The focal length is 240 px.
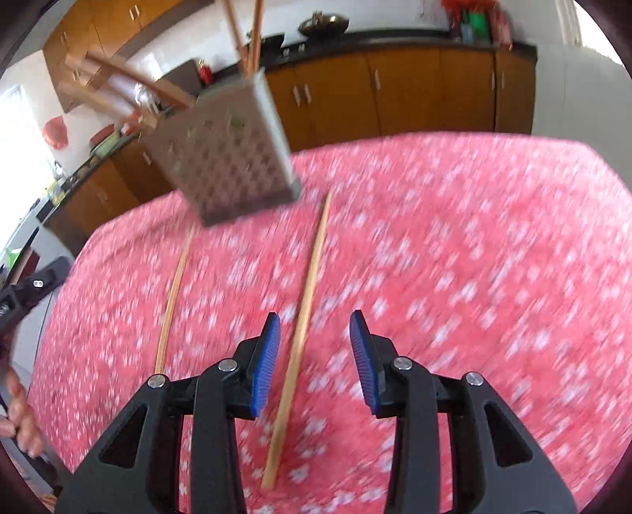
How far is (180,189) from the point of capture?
9.31 inches

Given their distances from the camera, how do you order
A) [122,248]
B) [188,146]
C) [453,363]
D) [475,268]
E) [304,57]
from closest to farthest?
[453,363], [475,268], [188,146], [122,248], [304,57]

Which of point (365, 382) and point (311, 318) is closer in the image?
point (365, 382)

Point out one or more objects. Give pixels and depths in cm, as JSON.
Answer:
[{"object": "holder", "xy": [225, 154], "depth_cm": 21.1}]

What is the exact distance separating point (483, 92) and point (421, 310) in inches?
62.22

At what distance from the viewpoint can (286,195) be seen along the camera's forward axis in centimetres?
26.0

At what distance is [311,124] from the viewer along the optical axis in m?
1.248

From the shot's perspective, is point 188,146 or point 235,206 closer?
point 188,146

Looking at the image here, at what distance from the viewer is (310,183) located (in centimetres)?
28.4

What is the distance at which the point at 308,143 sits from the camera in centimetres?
134.0

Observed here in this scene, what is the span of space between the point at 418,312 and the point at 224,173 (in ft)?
0.715

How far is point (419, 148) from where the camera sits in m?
0.289

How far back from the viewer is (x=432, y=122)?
116.8 cm

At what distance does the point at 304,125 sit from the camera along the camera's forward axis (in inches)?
49.16

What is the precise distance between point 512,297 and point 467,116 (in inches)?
59.82

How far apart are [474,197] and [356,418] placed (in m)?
0.225

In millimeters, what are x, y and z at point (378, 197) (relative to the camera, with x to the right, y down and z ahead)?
(64, -61, 239)

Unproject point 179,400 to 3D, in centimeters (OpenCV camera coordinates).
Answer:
(-4.6, 4.9, 6.2)
